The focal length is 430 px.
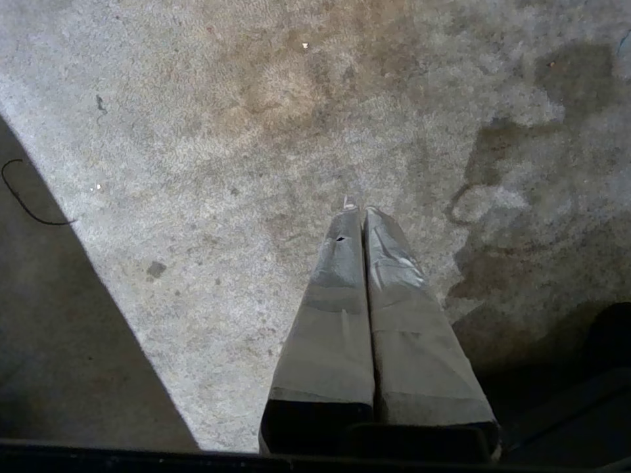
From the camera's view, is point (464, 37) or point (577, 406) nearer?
point (577, 406)

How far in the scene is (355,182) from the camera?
45.4cm

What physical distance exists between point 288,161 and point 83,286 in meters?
0.294

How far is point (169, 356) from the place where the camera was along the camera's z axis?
534 millimetres

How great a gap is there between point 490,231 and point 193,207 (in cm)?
32.7

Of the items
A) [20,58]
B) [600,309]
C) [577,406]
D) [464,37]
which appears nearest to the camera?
[577,406]

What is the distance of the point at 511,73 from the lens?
0.414 meters

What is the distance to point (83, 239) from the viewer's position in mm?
495

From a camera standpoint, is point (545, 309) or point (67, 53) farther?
point (545, 309)

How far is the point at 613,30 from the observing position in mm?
398

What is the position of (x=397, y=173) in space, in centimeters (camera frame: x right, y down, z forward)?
(8.6, -6.6, 44.9)

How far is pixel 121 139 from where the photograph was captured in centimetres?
45.8

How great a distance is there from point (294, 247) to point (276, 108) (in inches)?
5.98

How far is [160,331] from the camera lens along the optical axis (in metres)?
0.524

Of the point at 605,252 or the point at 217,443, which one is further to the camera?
the point at 217,443

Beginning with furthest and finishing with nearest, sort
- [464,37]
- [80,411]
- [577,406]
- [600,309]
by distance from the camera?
[80,411]
[600,309]
[464,37]
[577,406]

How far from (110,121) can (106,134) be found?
1.5 centimetres

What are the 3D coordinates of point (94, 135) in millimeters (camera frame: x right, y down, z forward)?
(-237, -108, 459)

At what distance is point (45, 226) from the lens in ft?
1.620

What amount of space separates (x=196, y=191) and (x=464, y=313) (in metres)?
0.334

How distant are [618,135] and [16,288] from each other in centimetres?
69.7

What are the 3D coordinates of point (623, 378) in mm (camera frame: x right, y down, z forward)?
(223, 103, 302)

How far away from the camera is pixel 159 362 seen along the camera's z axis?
0.537 m
